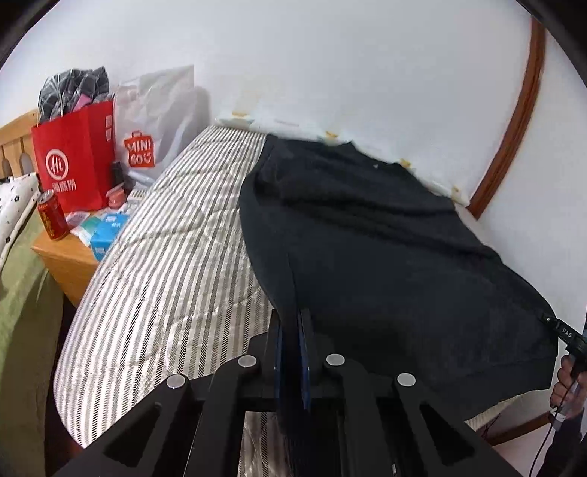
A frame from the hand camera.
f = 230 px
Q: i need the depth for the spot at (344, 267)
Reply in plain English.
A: The picture puts the spot at (344, 267) at a depth of 23.2 centimetres.
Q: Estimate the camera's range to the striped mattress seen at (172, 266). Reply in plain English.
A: The range from the camera to the striped mattress seen at (172, 266) is 19.6 centimetres.
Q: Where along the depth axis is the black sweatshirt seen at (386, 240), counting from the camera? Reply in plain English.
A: The black sweatshirt seen at (386, 240) sits 29.1 centimetres from the camera.
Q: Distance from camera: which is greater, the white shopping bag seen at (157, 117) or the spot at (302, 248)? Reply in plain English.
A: Ranking the white shopping bag seen at (157, 117) and the spot at (302, 248) by depth, the farther comes out as the white shopping bag seen at (157, 117).
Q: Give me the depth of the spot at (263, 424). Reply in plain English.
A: The range from the camera to the spot at (263, 424) is 12.0 centimetres.
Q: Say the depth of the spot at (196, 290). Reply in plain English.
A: Looking through the camera, the spot at (196, 290) is about 18.6 centimetres away.
